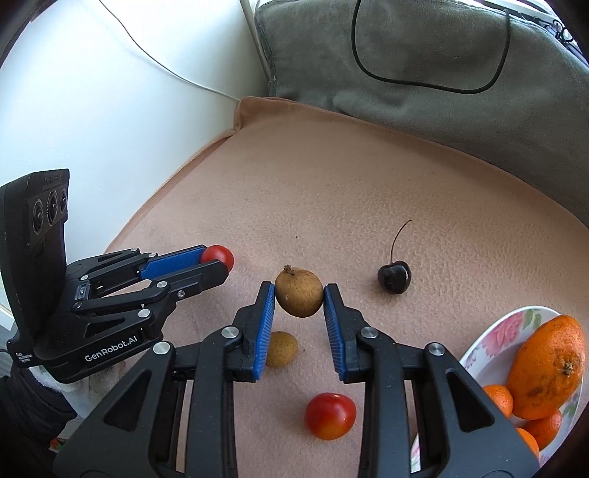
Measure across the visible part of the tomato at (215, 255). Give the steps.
Real span ≈ 2.5 cm
Edge pixels: (203, 251), (234, 262)
Span in the image = √((234 - 203)² + (262 - 251)²) = 33 px
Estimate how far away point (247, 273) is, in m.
0.19
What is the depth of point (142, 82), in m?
0.20
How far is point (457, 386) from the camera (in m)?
0.05
